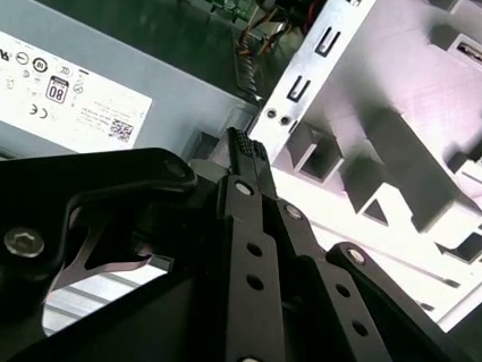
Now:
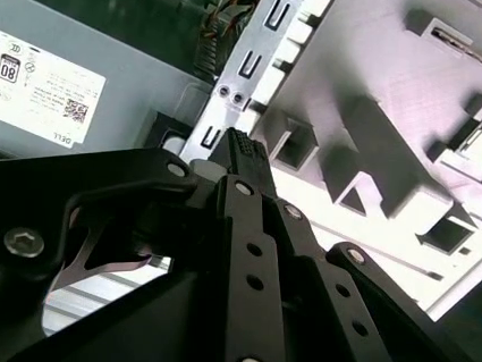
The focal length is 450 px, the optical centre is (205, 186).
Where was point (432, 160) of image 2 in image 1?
[453, 171]
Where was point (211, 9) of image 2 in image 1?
[242, 25]
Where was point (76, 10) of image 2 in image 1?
[124, 33]
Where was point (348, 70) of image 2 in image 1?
[372, 83]
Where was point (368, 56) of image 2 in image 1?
[392, 69]
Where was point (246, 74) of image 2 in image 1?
[292, 97]
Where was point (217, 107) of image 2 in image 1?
[263, 129]
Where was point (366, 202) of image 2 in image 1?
[388, 212]
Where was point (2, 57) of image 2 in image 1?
[51, 79]
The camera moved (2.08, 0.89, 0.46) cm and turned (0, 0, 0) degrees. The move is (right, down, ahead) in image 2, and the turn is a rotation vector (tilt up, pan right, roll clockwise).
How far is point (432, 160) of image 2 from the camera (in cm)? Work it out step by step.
Match in image 1: (453, 171)
Lens distortion: small
With the camera's turn undone = (453, 171) rotated by (0, 0, 0) degrees = (453, 171)
Shift in x = 453 - 432 = 21 px
Pixels from centre = 453 - 205 = 248 px
Depth = (focal length × move right - pixels from centre × move ahead) / shift = (450 × 2.08 - 248 × 0.46) / 21 = (936 - 114.08) / 21 = 821.92 / 21 = 39.1 cm
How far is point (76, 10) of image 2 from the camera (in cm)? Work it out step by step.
Match in image 1: (124, 33)
Lens distortion: small
With the camera's turn undone = (124, 33) rotated by (0, 0, 0) degrees = (124, 33)
Shift in x = 124 - 76 = 48 px
Pixels from centre = 124 - 205 = -81 px
Depth = (focal length × move right - pixels from centre × move ahead) / shift = (450 × 2.08 - (-81) × 0.46) / 48 = (936 - (-37.26)) / 48 = 973.26 / 48 = 20.3 cm
